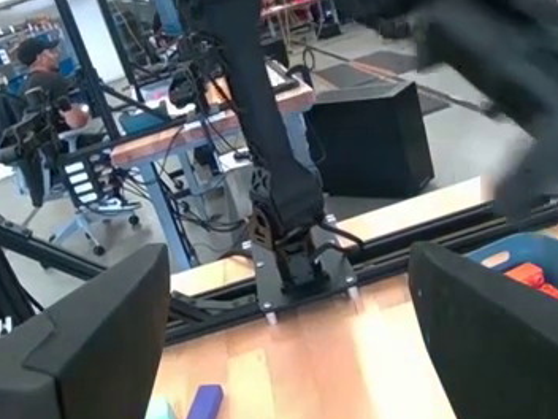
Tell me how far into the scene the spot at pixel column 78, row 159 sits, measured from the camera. Its depth is about 190.1 cm.
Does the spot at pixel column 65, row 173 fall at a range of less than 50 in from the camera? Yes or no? No.
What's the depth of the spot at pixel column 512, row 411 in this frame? Roughly 7.8 cm from the viewpoint.
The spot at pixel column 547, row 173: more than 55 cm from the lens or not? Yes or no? No.
